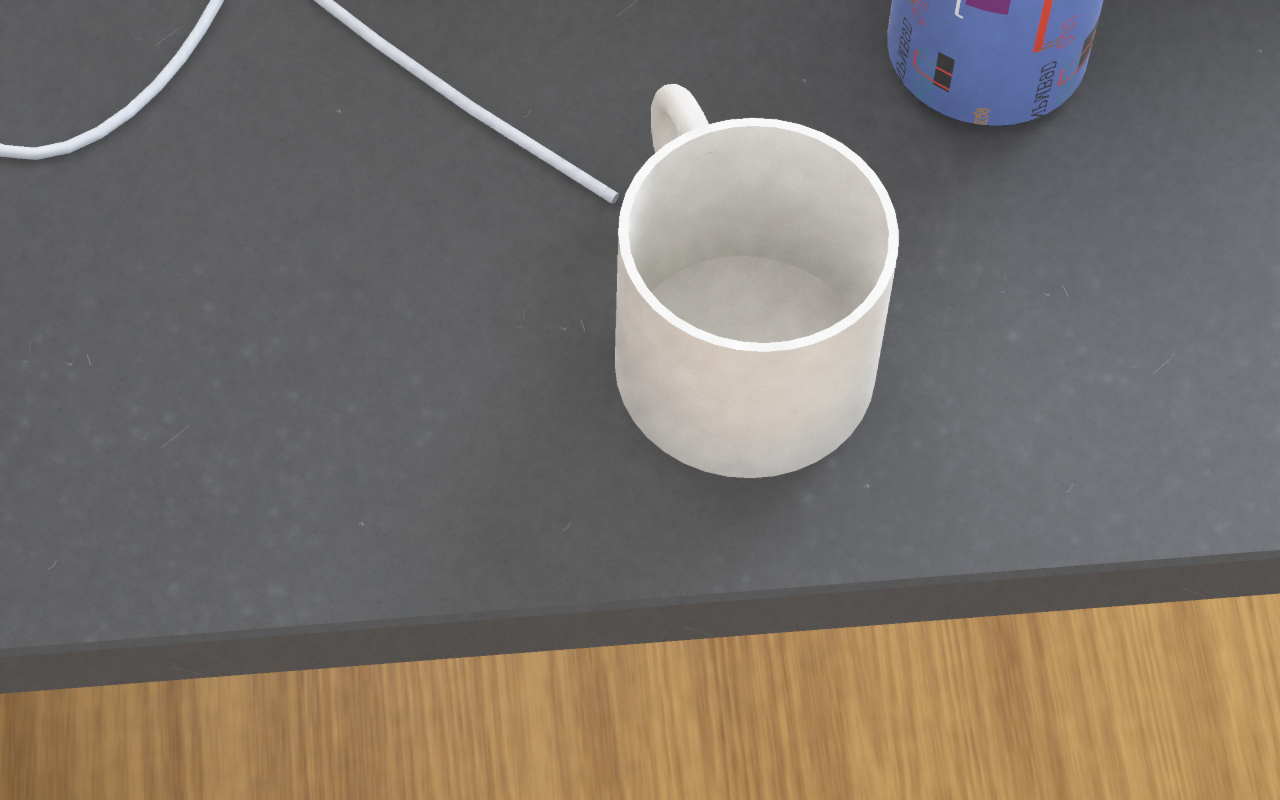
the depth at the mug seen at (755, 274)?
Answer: From the viewpoint of this photo, the mug seen at (755, 274) is 38.7 inches away.
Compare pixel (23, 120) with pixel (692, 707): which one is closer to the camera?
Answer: Between pixel (23, 120) and pixel (692, 707), the one that comes first in depth is pixel (23, 120).
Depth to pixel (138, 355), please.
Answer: Relative to the camera, pixel (138, 355) sits at a depth of 38.1 inches.
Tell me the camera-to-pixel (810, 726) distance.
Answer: In camera coordinates, pixel (810, 726) has a depth of 73.4 inches.
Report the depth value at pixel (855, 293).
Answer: Pixel (855, 293) lies at roughly 38.1 inches from the camera.
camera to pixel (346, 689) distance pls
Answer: Looking through the camera, pixel (346, 689) is about 73.6 inches away.
